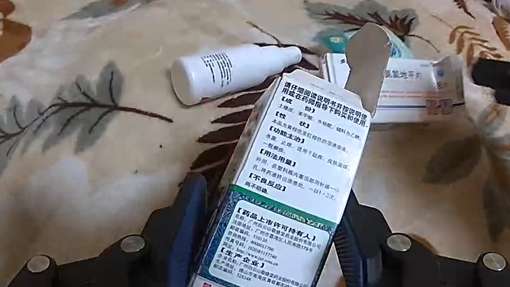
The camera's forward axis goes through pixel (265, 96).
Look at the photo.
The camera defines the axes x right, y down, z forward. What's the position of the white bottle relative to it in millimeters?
[-21, -13, 200]
